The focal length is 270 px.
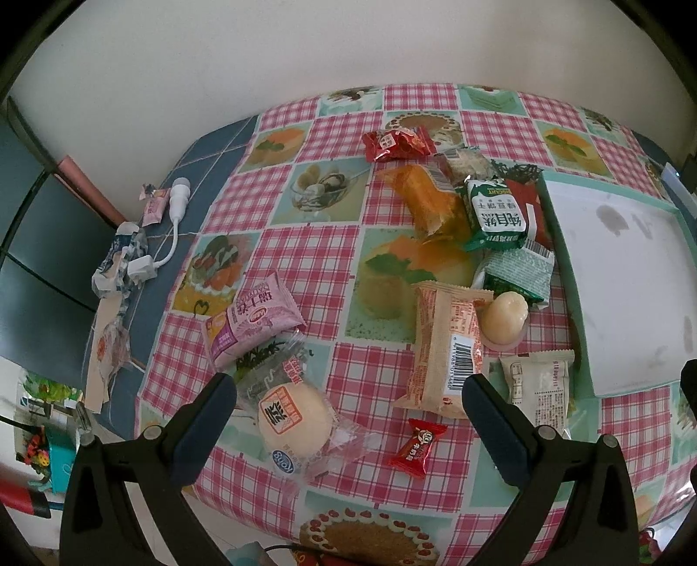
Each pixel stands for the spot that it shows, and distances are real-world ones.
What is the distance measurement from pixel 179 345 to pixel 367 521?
0.888 feet

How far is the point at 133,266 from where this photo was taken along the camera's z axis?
0.311 metres

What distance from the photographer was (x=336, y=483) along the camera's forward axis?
16.6 cm

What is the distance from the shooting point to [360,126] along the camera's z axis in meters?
0.350

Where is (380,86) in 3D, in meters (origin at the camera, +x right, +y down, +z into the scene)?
(0.058, -0.378, 0.361)

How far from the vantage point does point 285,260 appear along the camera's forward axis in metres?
0.276

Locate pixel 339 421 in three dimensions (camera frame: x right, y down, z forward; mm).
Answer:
(-6, 95, 193)

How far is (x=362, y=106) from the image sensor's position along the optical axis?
363 mm

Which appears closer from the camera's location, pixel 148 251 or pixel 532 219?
pixel 532 219

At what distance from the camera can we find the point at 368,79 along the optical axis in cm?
38.4

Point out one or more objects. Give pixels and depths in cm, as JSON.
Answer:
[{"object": "counter", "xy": [375, 475], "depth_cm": 16.4}, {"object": "pink packet", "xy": [253, 320], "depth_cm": 21.2}, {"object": "pale jelly cup", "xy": [505, 318], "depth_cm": 16.2}, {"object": "beige barcoded packet", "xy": [444, 344], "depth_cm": 16.1}, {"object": "cream packet", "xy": [538, 388], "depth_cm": 14.6}]

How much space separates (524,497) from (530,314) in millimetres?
188

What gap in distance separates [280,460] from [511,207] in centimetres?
25.5

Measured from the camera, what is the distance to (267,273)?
0.275 meters

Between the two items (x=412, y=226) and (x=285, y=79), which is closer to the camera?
(x=412, y=226)

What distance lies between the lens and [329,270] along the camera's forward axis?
10.03 inches

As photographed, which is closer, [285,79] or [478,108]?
[478,108]

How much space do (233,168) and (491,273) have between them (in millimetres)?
435
